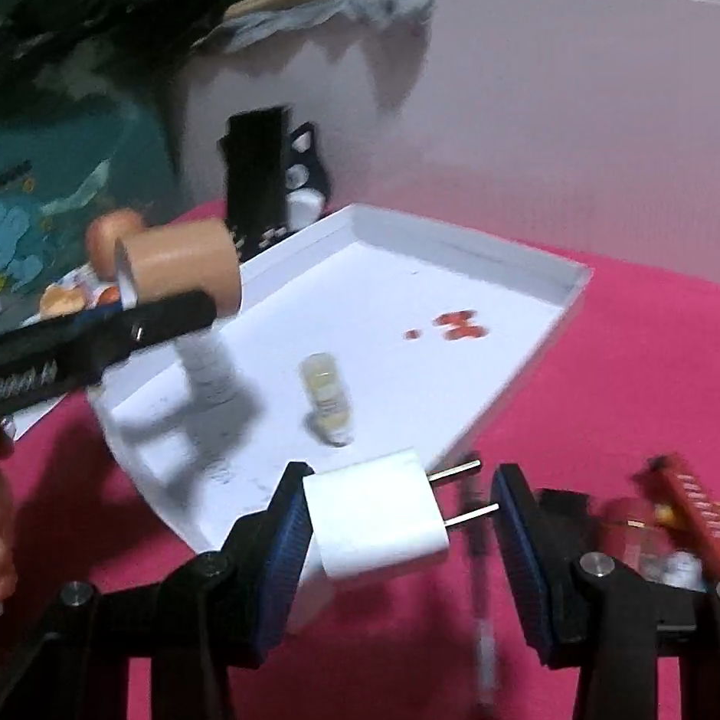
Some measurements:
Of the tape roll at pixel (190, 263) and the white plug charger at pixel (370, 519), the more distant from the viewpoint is the tape roll.
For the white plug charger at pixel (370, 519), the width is 3 cm.
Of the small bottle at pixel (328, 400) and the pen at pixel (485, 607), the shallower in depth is the pen.
